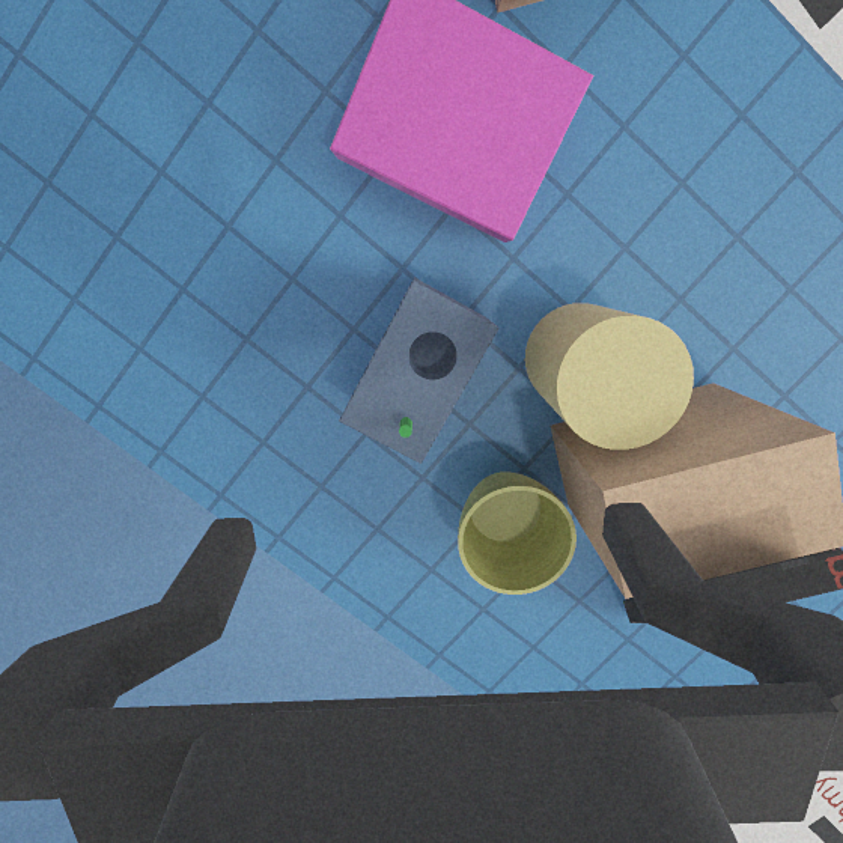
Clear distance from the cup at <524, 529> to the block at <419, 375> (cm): 3.0 centimetres
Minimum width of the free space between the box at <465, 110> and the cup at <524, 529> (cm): 10.4 centimetres
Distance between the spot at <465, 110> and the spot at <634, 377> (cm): 12.5 centimetres
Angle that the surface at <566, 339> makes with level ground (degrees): 89°
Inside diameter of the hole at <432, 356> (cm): 2.0 centimetres
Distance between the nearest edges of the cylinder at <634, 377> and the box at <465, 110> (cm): 3.9 centimetres
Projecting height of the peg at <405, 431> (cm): 1.3 centimetres
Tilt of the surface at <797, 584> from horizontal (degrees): 34°
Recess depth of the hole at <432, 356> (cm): 1.5 centimetres
